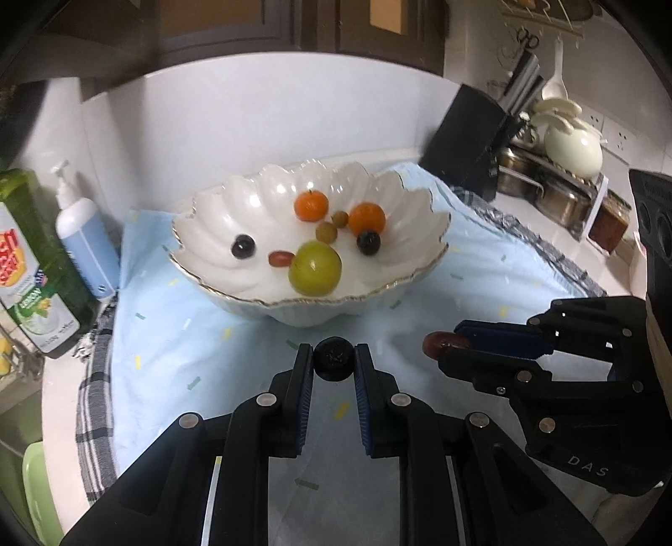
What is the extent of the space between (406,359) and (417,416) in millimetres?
133

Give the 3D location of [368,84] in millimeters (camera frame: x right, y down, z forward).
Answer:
(60, -348, 343)

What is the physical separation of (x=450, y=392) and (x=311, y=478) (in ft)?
0.395

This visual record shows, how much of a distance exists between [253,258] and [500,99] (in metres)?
0.467

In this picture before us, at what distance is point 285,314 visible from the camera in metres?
0.165

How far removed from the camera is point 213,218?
0.920 feet

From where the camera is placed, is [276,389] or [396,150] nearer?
[276,389]

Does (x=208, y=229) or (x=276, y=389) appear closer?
(x=276, y=389)

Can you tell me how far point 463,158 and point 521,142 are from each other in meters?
0.201

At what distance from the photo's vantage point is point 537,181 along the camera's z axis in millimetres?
430

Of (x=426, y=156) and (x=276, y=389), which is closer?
(x=276, y=389)

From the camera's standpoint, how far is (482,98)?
0.302 m

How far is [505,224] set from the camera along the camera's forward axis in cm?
37.7

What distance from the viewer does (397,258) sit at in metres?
0.268

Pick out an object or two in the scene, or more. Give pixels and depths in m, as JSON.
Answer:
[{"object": "dark grape", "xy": [333, 365], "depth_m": 0.115}, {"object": "bowl", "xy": [437, 235], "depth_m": 0.230}]

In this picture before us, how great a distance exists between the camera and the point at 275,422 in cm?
7.3

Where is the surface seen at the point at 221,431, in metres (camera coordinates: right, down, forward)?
(-0.035, 0.046, 0.067)

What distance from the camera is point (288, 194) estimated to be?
34.5cm
